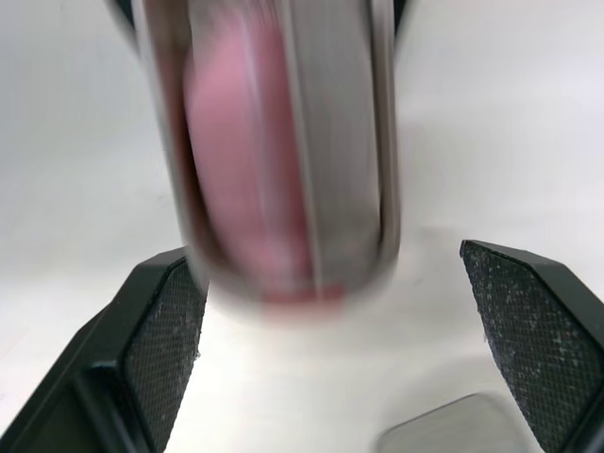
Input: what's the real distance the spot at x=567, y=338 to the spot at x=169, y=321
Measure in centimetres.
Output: roughly 7.2 cm
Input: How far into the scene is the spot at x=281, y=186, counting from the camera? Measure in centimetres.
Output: roughly 6.5 cm
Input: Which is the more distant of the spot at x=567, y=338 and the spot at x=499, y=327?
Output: the spot at x=499, y=327
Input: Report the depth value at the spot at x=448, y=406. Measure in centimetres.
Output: roughly 14.5 cm
